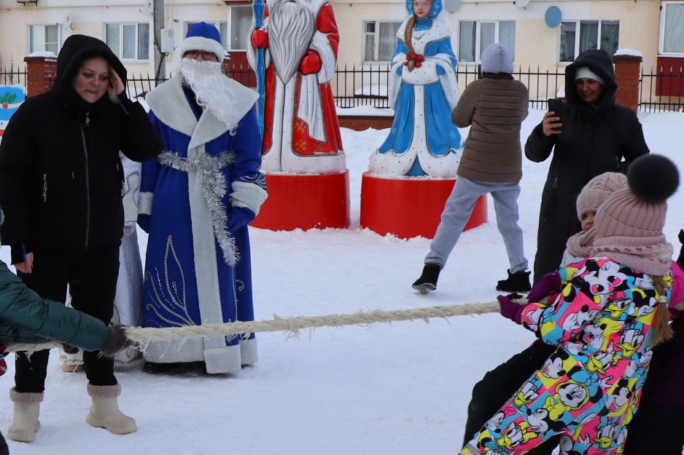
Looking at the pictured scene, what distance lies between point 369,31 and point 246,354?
2146cm

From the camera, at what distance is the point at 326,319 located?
403cm

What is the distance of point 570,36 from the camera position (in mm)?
25859

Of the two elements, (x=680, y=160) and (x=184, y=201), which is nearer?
(x=184, y=201)

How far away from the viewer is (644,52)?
25409 millimetres

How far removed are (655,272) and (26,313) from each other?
191cm

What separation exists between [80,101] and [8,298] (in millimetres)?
1545

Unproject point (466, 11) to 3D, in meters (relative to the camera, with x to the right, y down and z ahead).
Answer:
(2.82, -4.99, 26.14)

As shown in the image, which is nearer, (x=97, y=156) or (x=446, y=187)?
(x=97, y=156)

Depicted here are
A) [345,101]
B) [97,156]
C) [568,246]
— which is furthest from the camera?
[345,101]

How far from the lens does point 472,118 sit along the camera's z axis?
813 centimetres

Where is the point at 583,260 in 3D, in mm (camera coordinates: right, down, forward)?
(729, 104, 3493)

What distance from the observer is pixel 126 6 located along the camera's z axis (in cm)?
2818

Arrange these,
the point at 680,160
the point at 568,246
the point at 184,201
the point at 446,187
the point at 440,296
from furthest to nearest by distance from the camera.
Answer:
the point at 680,160 > the point at 446,187 > the point at 440,296 > the point at 184,201 > the point at 568,246

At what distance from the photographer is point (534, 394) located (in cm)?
349

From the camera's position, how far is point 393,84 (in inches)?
486

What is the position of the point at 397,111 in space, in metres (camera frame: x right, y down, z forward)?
(0.51, -1.11, 10.73)

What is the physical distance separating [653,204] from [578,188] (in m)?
2.69

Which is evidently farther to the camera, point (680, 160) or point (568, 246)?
point (680, 160)

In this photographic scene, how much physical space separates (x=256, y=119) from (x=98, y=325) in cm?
241

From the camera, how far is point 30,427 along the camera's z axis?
4.55 m

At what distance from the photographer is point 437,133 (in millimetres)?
10445

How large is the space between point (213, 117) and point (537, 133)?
190cm
